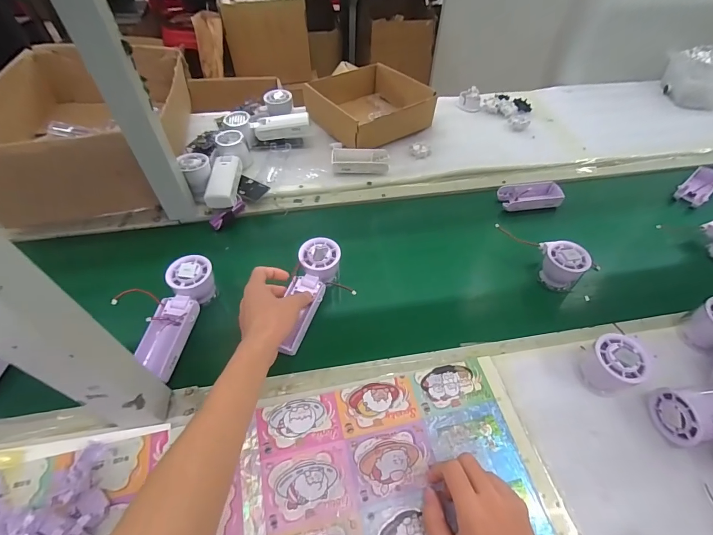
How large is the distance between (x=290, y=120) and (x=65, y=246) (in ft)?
1.427

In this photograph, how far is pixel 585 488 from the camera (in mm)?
386

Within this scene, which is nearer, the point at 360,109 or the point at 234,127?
the point at 234,127

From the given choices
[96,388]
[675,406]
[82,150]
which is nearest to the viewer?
[96,388]

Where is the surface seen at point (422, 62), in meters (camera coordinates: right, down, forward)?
(0.350, -1.099, 1.964)

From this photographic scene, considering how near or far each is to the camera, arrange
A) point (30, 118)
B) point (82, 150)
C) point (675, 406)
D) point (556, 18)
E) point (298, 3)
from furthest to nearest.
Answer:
point (298, 3) → point (556, 18) → point (30, 118) → point (82, 150) → point (675, 406)

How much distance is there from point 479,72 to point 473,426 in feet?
3.240

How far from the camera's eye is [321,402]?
0.426 meters

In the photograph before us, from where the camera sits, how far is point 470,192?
0.688m

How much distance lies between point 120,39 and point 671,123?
116.3 cm

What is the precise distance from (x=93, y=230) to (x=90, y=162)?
0.358 ft

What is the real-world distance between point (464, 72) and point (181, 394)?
1.108 m

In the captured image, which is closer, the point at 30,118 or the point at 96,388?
the point at 96,388

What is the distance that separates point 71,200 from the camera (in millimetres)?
615

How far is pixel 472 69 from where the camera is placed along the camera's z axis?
41.58 inches

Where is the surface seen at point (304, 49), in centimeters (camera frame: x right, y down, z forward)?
(-24.6, -103.1, 173.9)

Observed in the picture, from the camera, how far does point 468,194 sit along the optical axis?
0.684 meters

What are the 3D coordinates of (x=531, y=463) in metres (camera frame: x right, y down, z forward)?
(0.189, 0.212, 0.396)

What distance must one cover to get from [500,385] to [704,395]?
0.204 meters

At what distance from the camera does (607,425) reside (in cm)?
42.6

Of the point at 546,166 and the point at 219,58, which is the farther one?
the point at 219,58

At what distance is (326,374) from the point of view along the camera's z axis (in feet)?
1.502

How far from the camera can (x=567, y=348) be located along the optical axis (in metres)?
0.476
